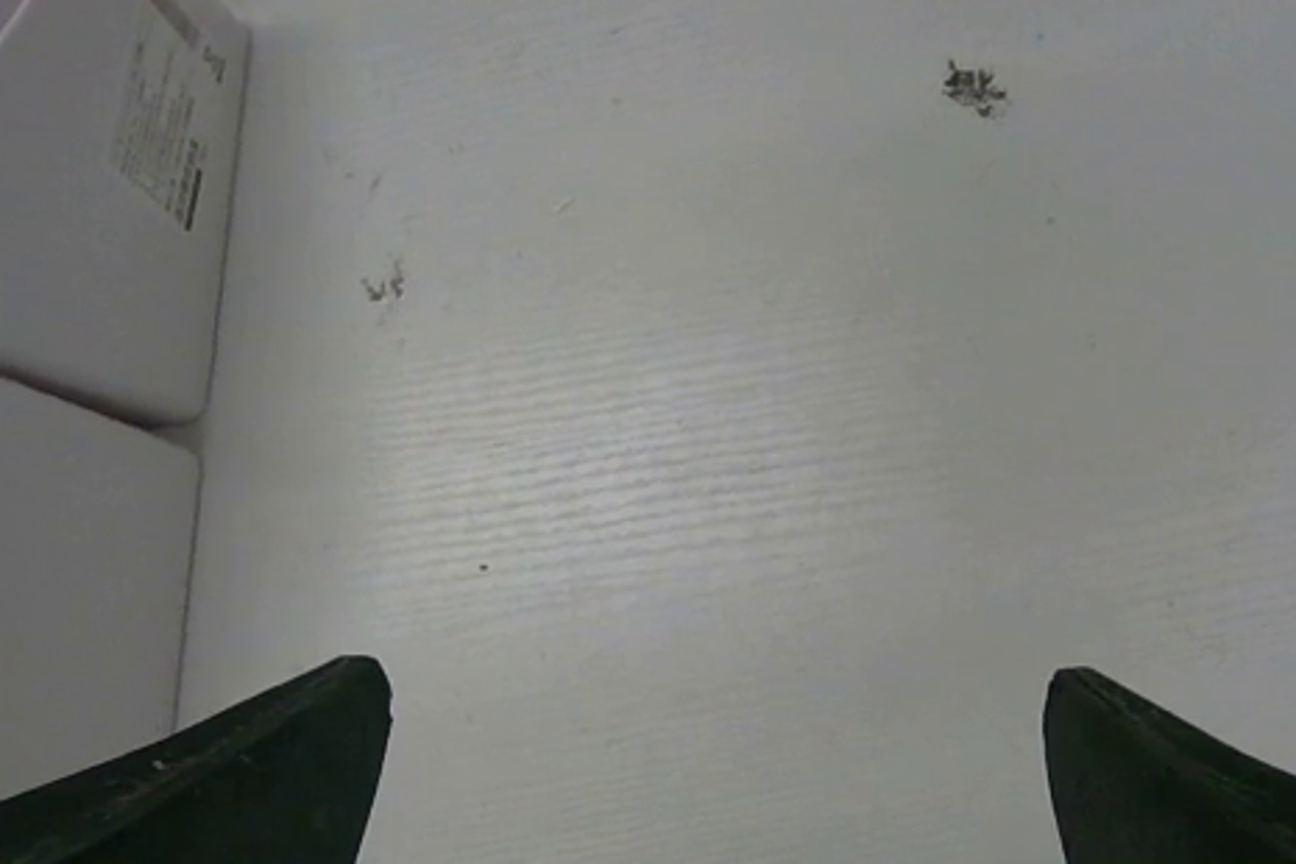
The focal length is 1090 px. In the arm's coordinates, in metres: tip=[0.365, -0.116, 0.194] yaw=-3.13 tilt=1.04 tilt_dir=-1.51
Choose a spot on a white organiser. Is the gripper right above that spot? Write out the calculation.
White organiser: at (57, 68)
Spot straight below the gripper: (781, 711)
Error right in the picture ≈ -0.185 m
Error up in the picture ≈ 0.164 m
Picture right, in the arm's axes = (cos(yaw), sin(yaw)) = (cos(-3.13), sin(-3.13)) = (-1.000, -0.012)
Picture up, in the arm's axes = (-sin(yaw), cos(yaw)) = (0.012, -1.000)
Move = error right × picture right + error up × picture up = -0.185 × (-1.000, -0.012) + 0.164 × (0.012, -1.000) = (0.187, -0.162) m
Target = tip + move = (0.365, -0.116) + (0.187, -0.162) = (0.552, -0.278) m
Length of the move = √(0.187² + (-0.162)²) = 0.247 m
Lined up (within 0.02 m)? 0.247 ≥ 0.02, so no
